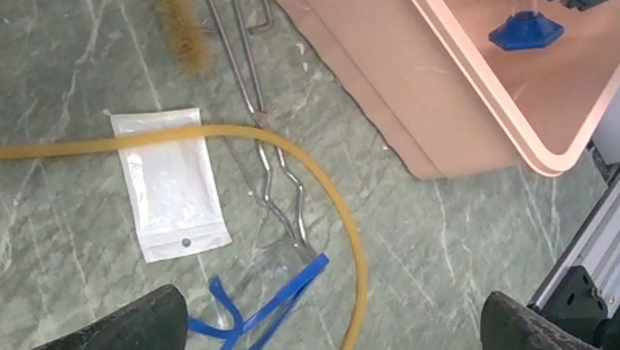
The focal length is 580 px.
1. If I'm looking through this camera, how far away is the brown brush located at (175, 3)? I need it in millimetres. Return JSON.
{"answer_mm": 429}
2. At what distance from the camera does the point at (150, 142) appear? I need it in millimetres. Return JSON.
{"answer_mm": 387}
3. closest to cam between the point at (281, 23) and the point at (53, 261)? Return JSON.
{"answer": "point at (53, 261)"}
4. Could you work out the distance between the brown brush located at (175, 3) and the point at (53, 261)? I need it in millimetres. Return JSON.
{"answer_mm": 197}
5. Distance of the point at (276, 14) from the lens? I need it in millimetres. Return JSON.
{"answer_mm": 474}
